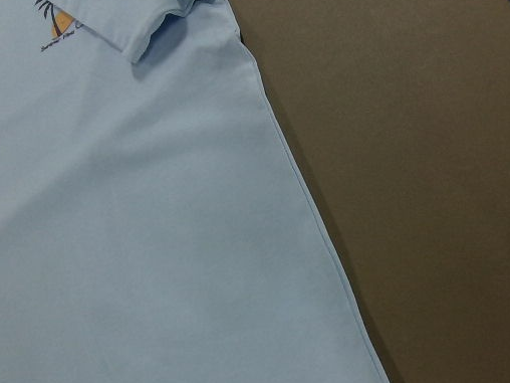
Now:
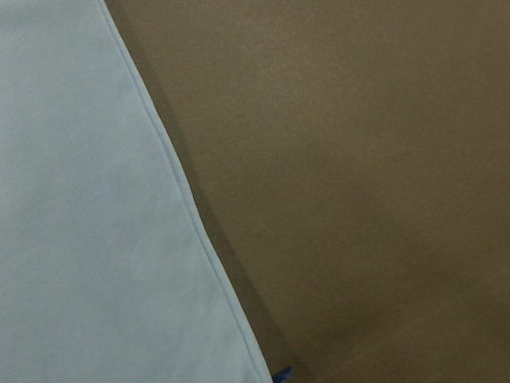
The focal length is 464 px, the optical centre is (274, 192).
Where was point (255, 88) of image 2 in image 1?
[405, 225]
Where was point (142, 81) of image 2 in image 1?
[316, 209]
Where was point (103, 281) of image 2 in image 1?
[298, 365]
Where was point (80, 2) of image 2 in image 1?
[264, 132]
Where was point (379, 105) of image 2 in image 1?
[507, 252]
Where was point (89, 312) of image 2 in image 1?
out of view
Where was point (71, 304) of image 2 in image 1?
[278, 377]
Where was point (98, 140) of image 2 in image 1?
[287, 255]
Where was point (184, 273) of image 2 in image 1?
[354, 368]
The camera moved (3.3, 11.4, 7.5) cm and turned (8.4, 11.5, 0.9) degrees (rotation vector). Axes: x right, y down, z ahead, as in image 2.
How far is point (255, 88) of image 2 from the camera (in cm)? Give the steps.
Same point in image 1: (405, 225)
Lens distortion: small
With the camera's turn undone = (405, 225) rotated by (-8.4, -11.5, -0.9) degrees = (311, 291)
Disparity in y = 291 - 88 = 203 px
Pixels from centre = 291 - 192 = 99 px
Depth = (focal length · move down - pixels from centre · move ahead) / disparity = (464 · 11.4 - 99 · 7.5) / 203 = (5289.6 - 742.5) / 203 = 4547.1 / 203 = 22.4 cm
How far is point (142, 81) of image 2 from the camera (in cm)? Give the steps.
Same point in image 1: (316, 209)
Lens distortion: small
With the camera's turn undone = (316, 209) rotated by (-8.4, -11.5, -0.9) degrees = (223, 278)
Disparity in y = 278 - 81 = 197 px
Pixels from centre = 278 - 192 = 86 px
Depth = (focal length · move down - pixels from centre · move ahead) / disparity = (464 · 11.4 - 86 · 7.5) / 197 = (5289.6 - 645) / 197 = 4644.6 / 197 = 23.6 cm
